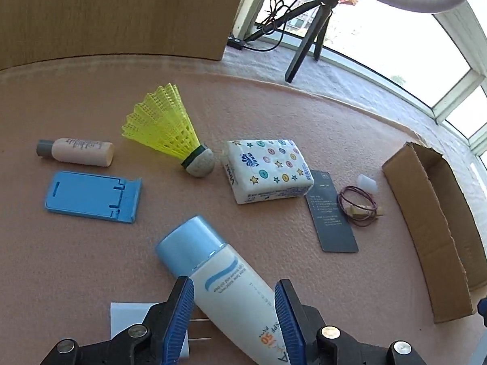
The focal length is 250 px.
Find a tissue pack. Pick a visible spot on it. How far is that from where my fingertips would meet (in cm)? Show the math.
Where the fingertips would meet: pixel (234, 283), depth ~ 13.1 cm
Tissue pack: pixel (268, 171), depth ~ 20.4 cm
Ahead = object depth - fingertip depth = 20.4 - 13.1 = 7.3 cm
Right of the fingertips ~ 2.8 cm
Down from the fingertips ~ -7.4 cm
Straight-line distance = sqrt(ahead**2 + right**2 + down**2) = sqrt(7.3**2 + 2.8**2 + (-7.4)**2) = 10.8 cm
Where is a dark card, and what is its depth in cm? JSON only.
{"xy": [332, 217], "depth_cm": 24.5}
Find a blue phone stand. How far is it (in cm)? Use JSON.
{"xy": [91, 197], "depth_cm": 16.8}
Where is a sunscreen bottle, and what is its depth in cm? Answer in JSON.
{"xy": [233, 296], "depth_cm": 14.8}
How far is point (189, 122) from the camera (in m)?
0.194
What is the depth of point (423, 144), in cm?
47.7
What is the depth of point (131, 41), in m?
0.254
